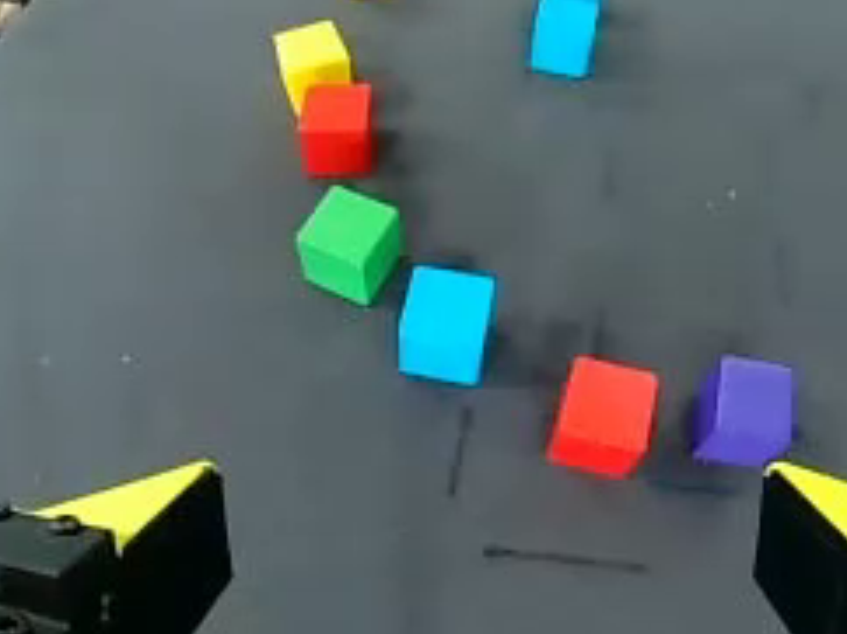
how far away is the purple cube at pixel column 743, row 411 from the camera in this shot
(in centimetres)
About 24.3 cm

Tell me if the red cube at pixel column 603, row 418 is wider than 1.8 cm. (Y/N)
Y

